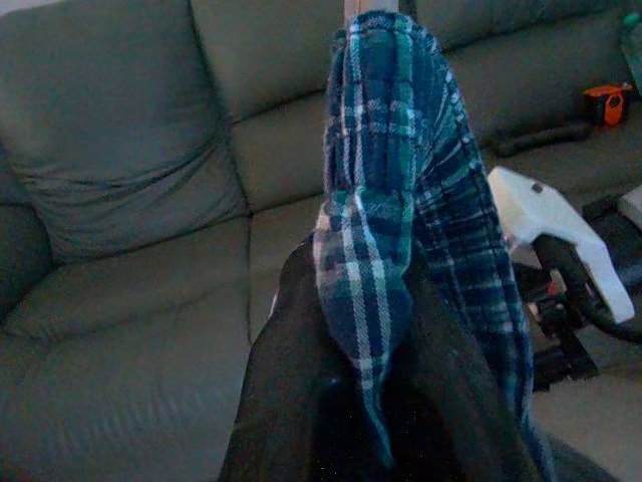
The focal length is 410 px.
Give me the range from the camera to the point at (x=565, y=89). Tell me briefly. Seen from the camera, the point at (x=565, y=89) lies at a depth of 39.4in.
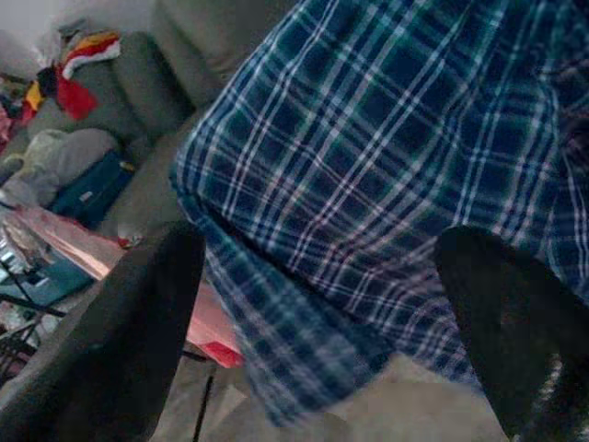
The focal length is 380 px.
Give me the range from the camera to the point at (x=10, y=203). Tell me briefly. Seen from the camera, the point at (x=10, y=203) lies at a depth of 36.9in.
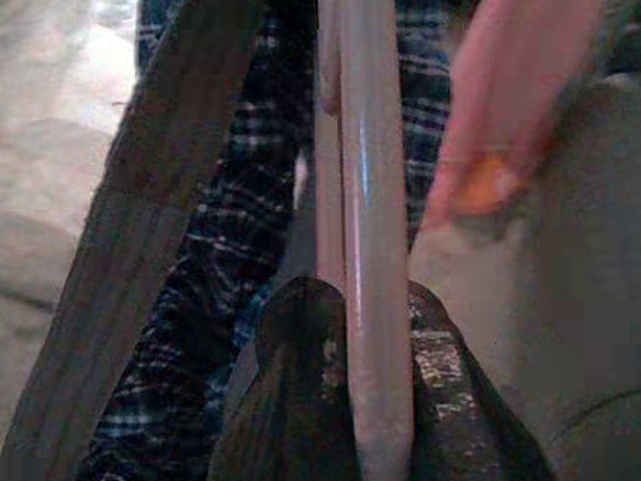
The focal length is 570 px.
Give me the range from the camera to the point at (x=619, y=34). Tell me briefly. Seen from the camera, the point at (x=619, y=34) lies at a depth of 34.7in.
